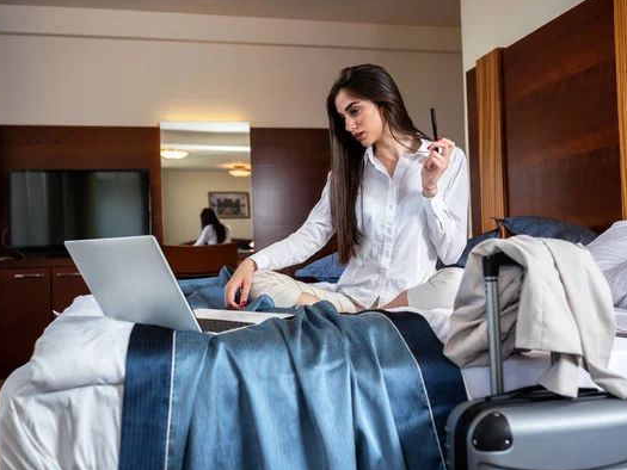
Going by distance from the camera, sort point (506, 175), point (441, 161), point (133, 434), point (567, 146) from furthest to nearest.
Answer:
point (506, 175) → point (567, 146) → point (441, 161) → point (133, 434)

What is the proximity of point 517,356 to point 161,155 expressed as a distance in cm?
425

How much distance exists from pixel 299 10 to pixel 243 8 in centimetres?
43

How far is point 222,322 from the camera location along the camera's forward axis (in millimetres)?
1521

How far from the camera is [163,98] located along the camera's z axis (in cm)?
515

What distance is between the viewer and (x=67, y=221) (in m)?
4.93

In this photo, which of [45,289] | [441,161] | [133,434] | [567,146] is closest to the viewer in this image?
[133,434]

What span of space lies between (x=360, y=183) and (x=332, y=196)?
0.11 metres

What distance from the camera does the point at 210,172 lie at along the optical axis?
206 inches

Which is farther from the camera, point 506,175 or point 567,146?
point 506,175

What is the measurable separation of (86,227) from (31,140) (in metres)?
0.75

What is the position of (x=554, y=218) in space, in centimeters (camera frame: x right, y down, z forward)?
(108, -7, 293)

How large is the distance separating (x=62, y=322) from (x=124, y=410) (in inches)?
13.6

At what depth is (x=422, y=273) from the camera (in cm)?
208

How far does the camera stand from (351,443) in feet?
3.86

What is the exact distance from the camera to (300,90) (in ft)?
17.7

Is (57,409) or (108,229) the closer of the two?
(57,409)

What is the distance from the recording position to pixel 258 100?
5319mm

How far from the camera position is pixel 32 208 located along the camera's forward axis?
4.86 m

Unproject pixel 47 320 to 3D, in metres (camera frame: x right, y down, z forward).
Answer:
(-1.79, 0.57, 4.47)

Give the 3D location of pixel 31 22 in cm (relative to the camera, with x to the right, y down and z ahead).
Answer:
(-205, -155, 484)

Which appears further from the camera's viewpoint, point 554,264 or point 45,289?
point 45,289

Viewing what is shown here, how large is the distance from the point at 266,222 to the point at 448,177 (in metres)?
3.39
